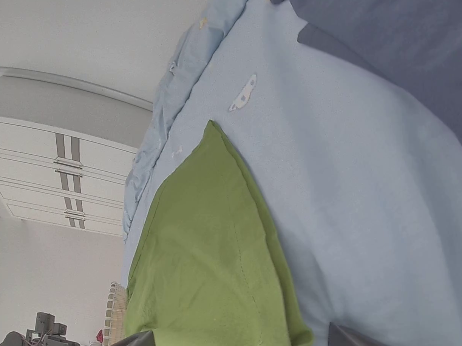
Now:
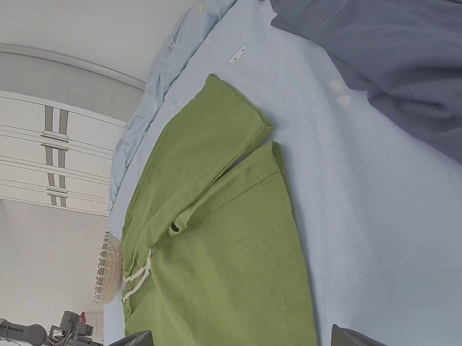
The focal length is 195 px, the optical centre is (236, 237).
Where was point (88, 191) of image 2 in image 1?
[105, 214]
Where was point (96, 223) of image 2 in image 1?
[114, 244]
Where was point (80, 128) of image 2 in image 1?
[93, 155]
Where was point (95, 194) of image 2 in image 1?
[112, 218]
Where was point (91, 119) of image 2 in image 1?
[103, 146]
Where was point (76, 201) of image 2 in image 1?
[94, 223]
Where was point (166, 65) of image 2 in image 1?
[168, 95]
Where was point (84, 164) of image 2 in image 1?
[100, 189]
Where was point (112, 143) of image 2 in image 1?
[127, 170]
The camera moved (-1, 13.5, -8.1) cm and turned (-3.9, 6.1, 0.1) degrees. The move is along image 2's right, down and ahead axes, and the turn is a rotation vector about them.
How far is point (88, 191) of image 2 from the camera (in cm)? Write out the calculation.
Same point in image 1: (105, 214)
Lens distortion: too large to triangulate
Depth by eye ≈ 176.1 cm
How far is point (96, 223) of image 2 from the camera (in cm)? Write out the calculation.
Same point in image 1: (114, 244)
Lens distortion: too large to triangulate
Depth by eye ≈ 266.2 cm
